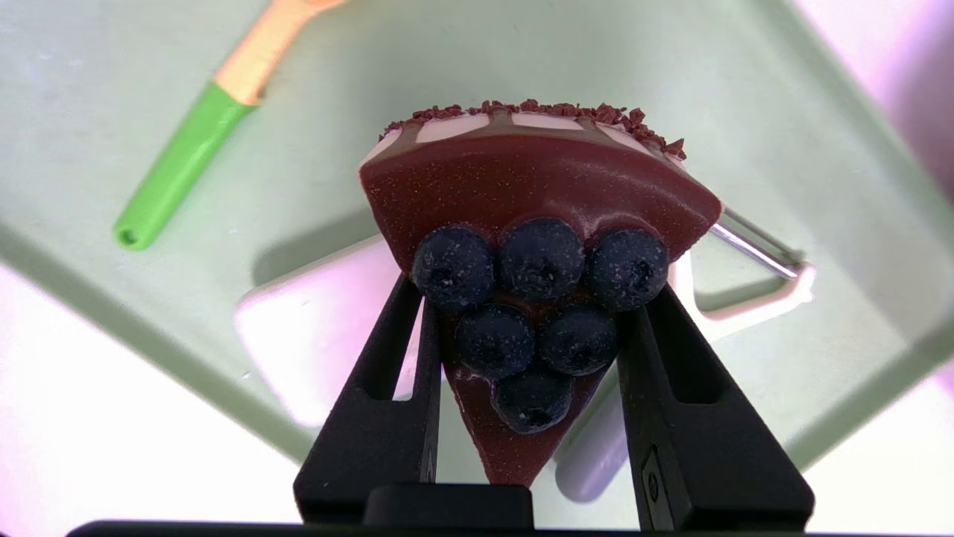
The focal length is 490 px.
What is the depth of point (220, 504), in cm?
23.3
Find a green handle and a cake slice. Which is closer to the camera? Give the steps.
Green handle: pixel (217, 112), depth ≈ 16.8 cm
Cake slice: pixel (541, 207), depth ≈ 8.3 cm
Depths: 8.3 < 16.8
Answer: cake slice
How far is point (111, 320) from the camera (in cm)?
19.8
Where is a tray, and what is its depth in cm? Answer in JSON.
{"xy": [720, 64], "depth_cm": 18.0}
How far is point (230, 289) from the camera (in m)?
0.20
